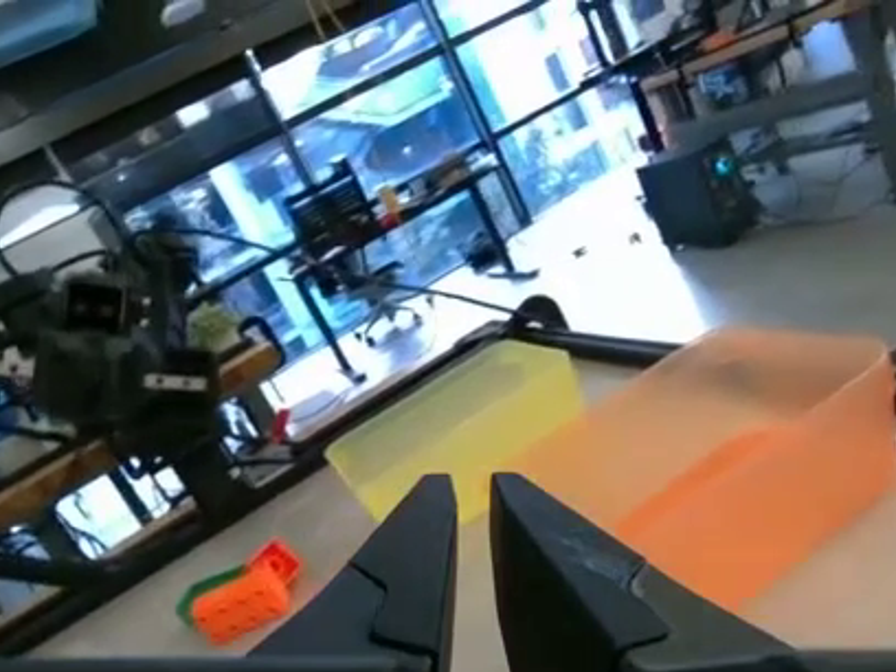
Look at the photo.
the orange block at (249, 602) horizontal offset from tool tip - 5.2 in to the left.
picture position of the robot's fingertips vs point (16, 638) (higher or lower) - Higher.
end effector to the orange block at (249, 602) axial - 13.1 in.
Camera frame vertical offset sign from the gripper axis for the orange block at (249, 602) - Down.
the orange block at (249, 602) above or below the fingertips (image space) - Below.
